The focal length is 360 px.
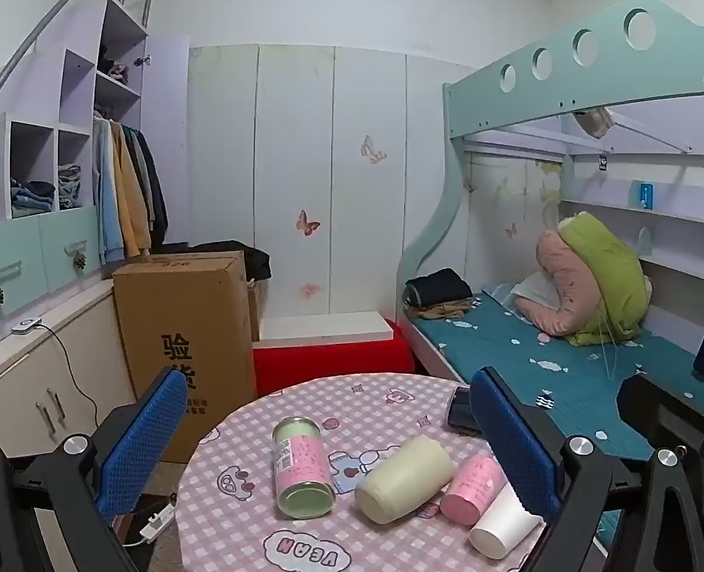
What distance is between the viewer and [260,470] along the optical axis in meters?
0.442

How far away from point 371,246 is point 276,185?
0.594 meters

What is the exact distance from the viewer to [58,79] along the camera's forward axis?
0.718m

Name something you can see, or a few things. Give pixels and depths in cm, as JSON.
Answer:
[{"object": "pink label", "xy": [302, 468], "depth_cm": 37.2}, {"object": "cream-coloured plastic cup", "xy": [404, 480], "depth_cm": 35.7}, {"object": "white paper cup", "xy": [500, 523], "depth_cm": 28.8}]

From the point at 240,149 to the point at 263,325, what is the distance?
2.961ft

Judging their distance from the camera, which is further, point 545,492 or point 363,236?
point 363,236

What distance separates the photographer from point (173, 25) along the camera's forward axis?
137.2cm

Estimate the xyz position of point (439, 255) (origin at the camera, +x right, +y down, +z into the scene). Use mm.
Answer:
(495, -171, 1985)

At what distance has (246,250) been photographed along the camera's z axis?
5.311ft

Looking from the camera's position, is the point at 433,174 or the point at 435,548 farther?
the point at 433,174

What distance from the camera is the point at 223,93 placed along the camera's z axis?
1550 millimetres

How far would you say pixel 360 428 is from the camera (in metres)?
0.546

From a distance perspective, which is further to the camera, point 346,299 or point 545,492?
point 346,299

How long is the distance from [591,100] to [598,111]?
0.506 ft

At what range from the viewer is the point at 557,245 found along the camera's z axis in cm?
156.8

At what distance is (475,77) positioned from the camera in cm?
140.3

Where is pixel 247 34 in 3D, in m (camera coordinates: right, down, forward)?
(-0.529, -1.315, 1.484)

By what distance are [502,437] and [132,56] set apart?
2.084 meters
